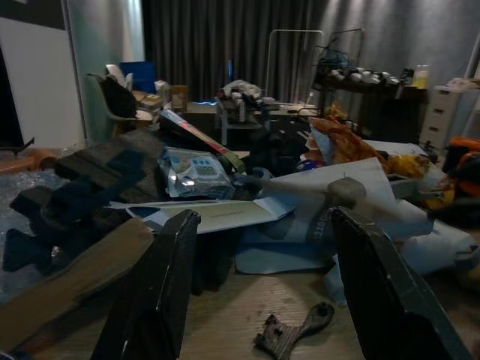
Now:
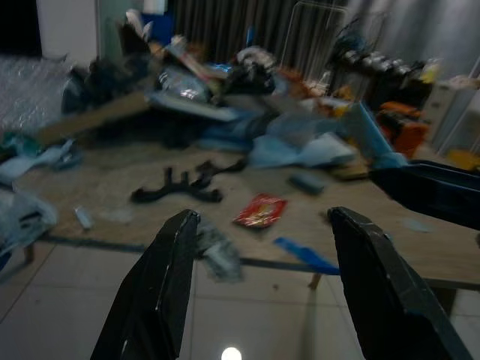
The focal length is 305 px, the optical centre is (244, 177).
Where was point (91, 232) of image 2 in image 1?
out of view
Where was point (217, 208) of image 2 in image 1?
out of view
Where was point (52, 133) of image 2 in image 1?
out of view
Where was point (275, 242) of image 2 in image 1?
out of view
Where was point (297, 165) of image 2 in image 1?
hidden
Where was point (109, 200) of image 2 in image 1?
out of view
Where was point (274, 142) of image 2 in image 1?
hidden
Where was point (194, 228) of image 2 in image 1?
on the gripper
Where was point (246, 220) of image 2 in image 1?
out of view
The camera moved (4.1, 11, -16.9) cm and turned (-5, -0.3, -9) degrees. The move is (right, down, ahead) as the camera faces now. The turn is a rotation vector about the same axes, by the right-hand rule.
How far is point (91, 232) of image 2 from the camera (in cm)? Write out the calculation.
In image 1: out of view, so can't triangulate
Depth by eye ~ 27.4 cm
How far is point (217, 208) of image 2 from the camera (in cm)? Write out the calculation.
In image 1: out of view, so can't triangulate
Depth by eye ~ 34.4 cm
